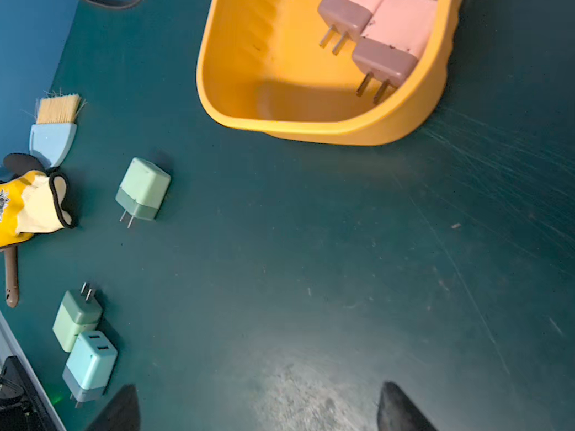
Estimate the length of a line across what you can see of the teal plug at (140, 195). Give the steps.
Physical size ~ 4.3 cm
Opposite edges: (120, 186), (160, 204)
Size in pixels = sqrt((160 - 120)**2 + (204 - 186)**2) = 44 px
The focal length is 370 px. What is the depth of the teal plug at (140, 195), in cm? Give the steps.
Distance = focal length * physical size / size in pixels = 370 * 4.3 / 44 = 36.2 cm
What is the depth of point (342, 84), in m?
0.270
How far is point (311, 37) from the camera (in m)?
0.295
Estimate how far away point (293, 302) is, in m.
0.262
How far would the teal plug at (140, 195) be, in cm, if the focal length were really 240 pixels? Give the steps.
Distance = focal length * physical size / size in pixels = 240 * 4.3 / 44 = 23.5 cm
